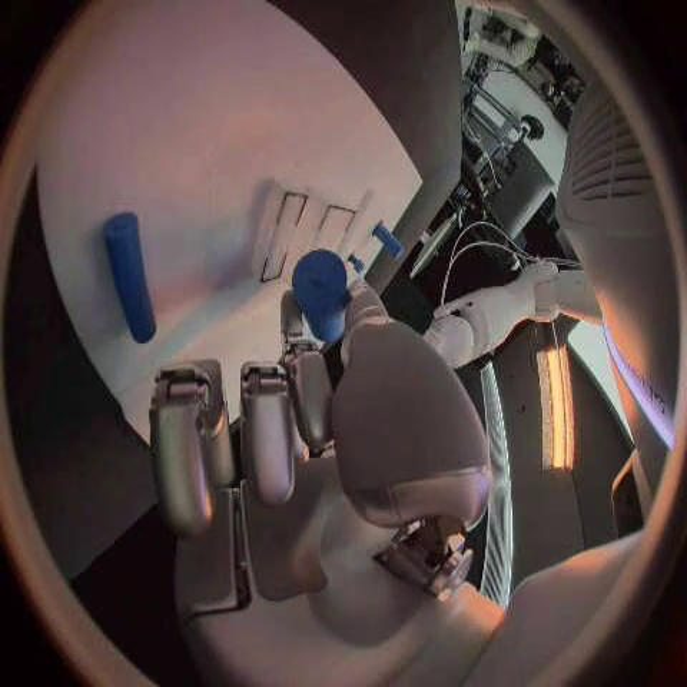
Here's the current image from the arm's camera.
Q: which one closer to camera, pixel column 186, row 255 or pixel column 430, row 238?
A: pixel column 186, row 255
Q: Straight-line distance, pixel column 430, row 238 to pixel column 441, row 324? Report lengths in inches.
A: 59 inches
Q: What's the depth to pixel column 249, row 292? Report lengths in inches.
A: 5 inches
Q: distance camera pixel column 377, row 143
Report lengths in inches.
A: 5 inches
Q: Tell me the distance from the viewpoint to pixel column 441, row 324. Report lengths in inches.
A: 13 inches
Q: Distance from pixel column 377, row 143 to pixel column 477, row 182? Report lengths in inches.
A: 25 inches
